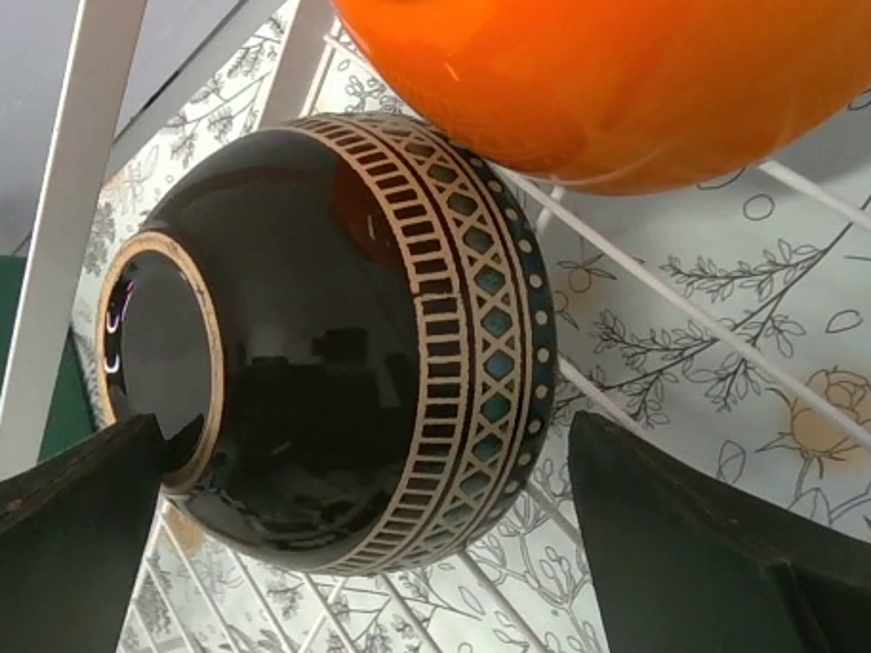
Input: To set a sponge in the same half of the image as the part of the orange bowl located at (610, 31), should the robot put it in the left or right half?
A) left
B) right
Output: B) right
Input: If this picture were projected onto a translucent screen, which side would the orange bowl located at (610, 31) be on for someone watching from behind it: left or right?
A) right
B) left
Output: B) left
